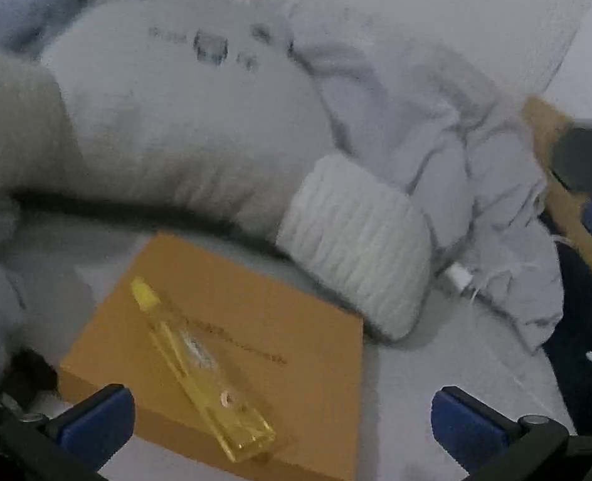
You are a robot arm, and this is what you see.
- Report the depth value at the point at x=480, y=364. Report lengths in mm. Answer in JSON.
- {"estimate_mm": 684}
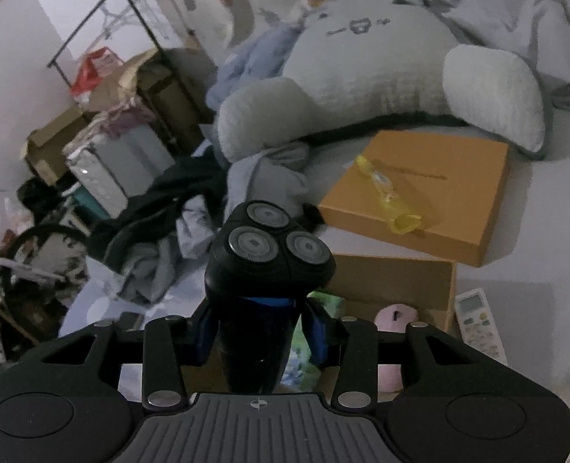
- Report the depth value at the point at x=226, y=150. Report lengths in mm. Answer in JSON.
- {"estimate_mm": 652}
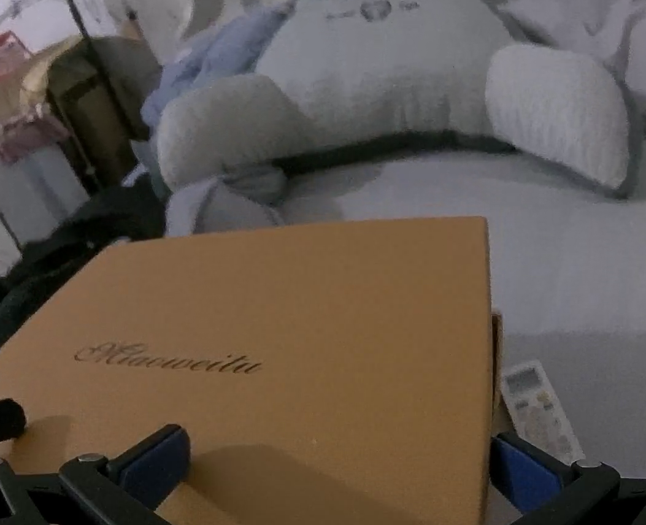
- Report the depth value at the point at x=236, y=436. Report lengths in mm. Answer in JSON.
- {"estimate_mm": 133}
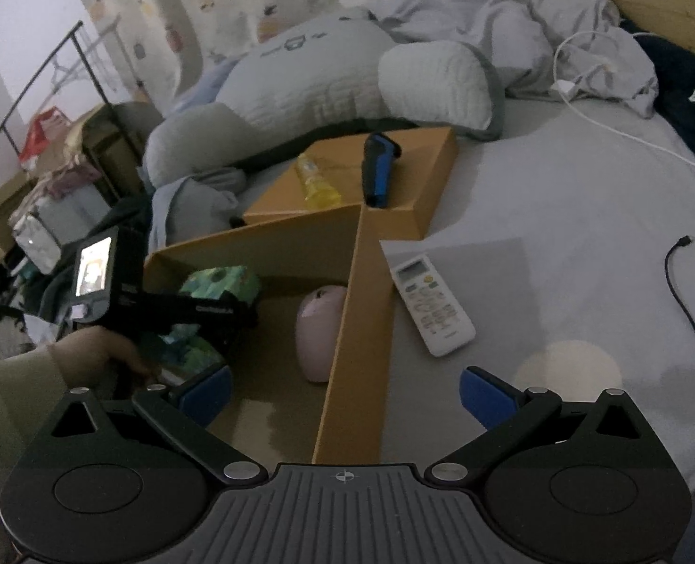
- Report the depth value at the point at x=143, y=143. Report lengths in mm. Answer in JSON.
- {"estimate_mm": 1406}
